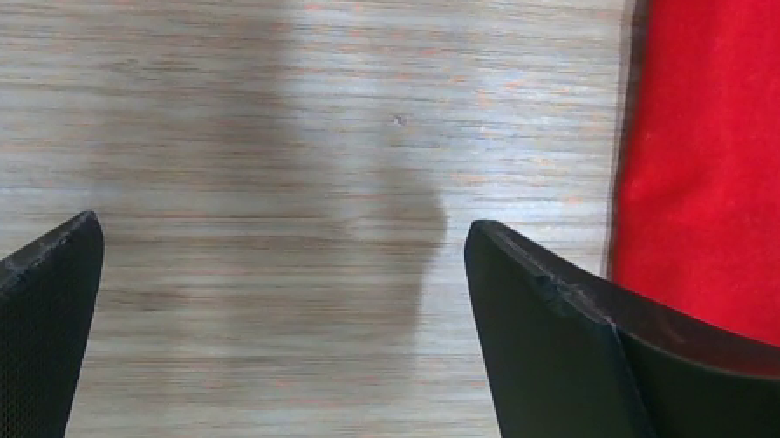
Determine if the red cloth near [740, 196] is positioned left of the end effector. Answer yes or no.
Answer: No
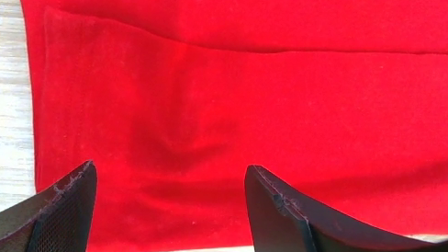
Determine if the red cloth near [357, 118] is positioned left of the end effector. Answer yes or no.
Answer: No
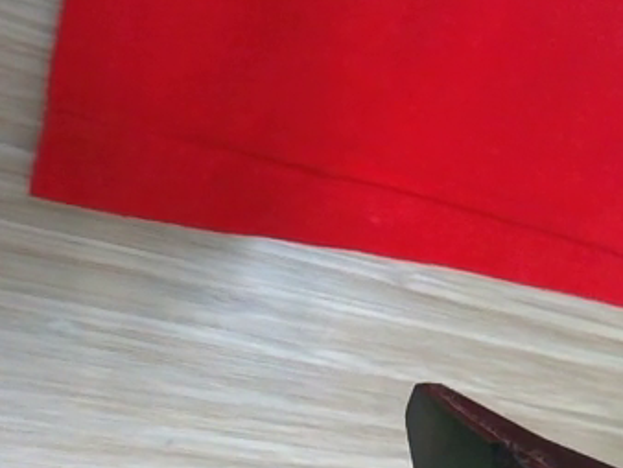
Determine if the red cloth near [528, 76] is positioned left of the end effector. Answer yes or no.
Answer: No
